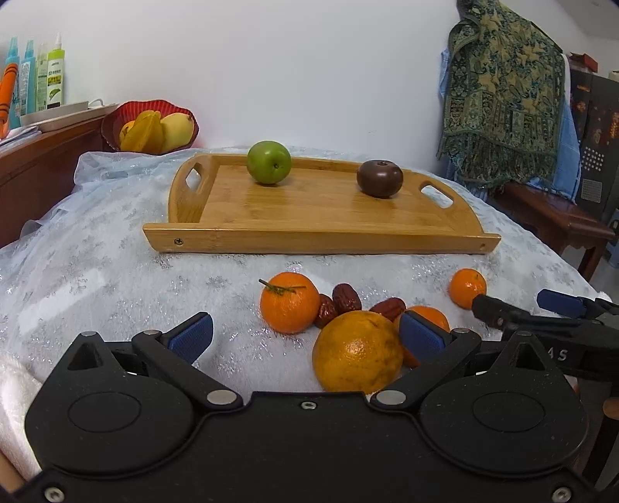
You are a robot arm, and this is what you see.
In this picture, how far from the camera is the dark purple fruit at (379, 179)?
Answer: 38 cm
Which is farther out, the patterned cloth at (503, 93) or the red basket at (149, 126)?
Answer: the patterned cloth
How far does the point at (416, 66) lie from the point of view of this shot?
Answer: 70 cm
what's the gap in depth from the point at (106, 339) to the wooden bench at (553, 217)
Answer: 39 cm
